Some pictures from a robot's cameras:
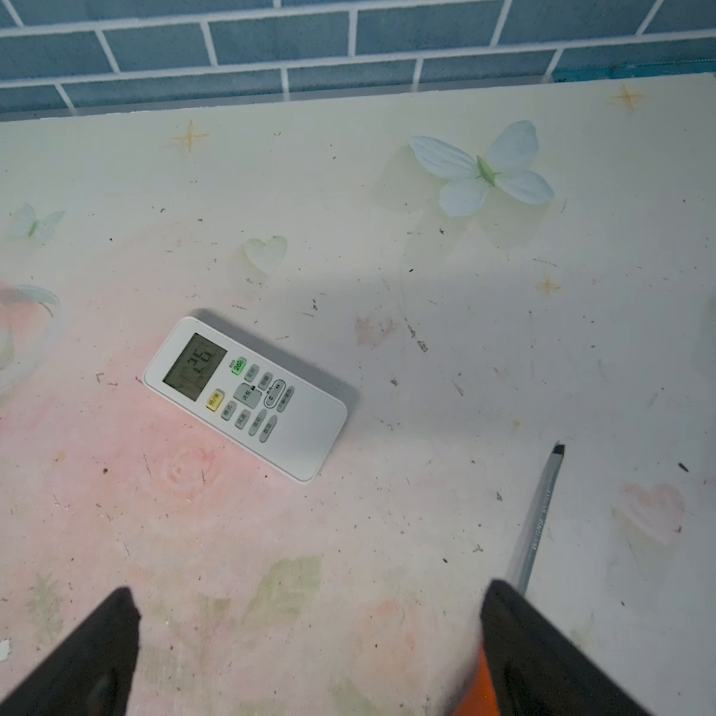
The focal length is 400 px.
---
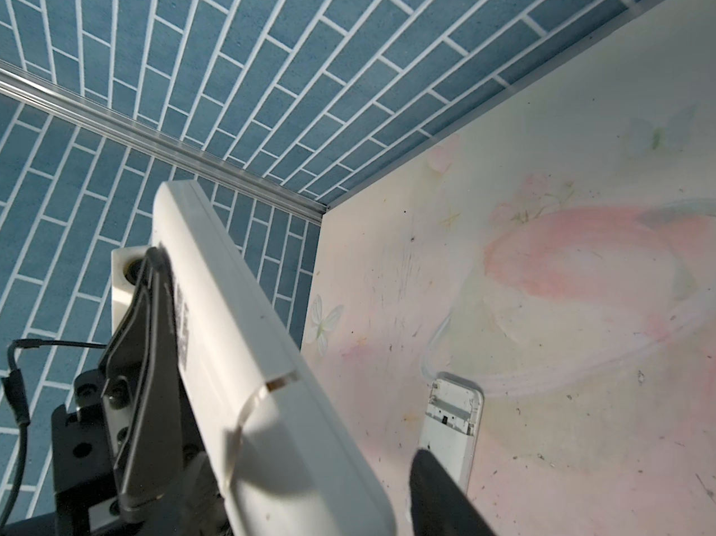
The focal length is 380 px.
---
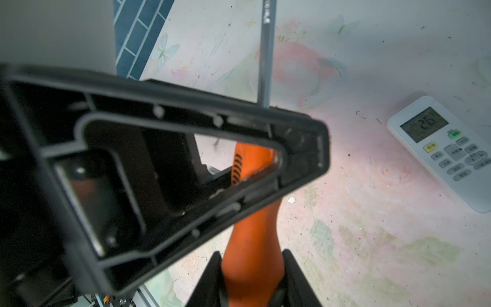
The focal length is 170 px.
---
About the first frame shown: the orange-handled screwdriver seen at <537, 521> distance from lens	9.5 inches
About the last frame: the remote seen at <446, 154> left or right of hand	right
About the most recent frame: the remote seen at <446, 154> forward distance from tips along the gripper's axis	4.7 inches
